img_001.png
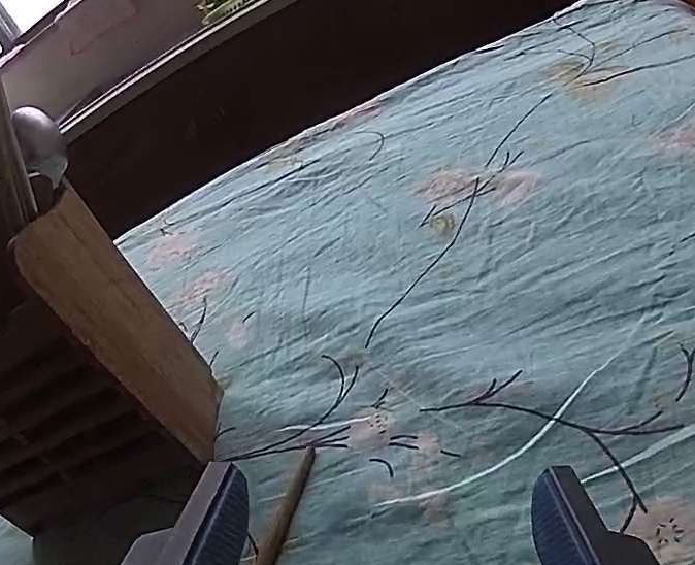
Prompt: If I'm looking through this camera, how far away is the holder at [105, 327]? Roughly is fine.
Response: roughly 10 inches

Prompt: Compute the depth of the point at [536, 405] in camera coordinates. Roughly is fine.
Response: roughly 9 inches

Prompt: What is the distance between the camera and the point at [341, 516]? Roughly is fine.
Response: roughly 9 inches

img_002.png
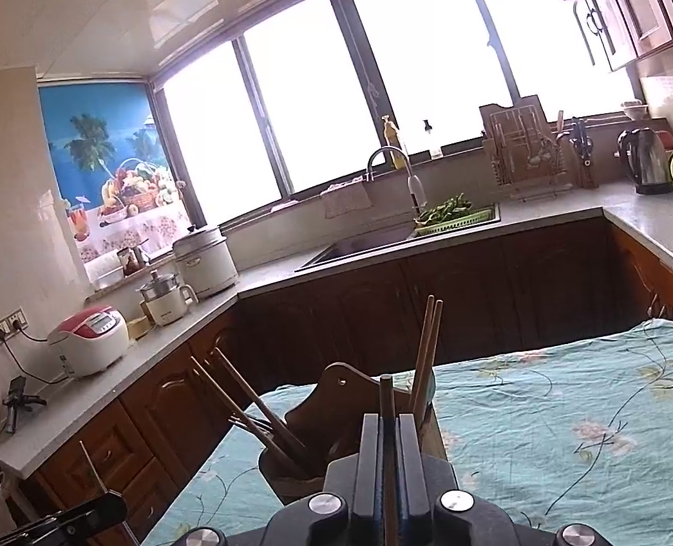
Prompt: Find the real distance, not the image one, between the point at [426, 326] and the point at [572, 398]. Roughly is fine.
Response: roughly 12 inches

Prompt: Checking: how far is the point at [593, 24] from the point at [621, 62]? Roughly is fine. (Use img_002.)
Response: roughly 10 inches

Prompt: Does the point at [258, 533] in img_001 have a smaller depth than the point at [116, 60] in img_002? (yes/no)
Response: yes

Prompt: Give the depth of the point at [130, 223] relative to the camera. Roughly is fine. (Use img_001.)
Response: roughly 56 inches

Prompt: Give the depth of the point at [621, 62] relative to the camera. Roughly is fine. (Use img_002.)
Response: roughly 40 inches

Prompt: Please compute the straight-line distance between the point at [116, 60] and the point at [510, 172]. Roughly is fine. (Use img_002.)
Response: roughly 87 inches

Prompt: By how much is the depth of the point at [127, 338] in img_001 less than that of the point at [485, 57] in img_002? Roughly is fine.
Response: 54 inches

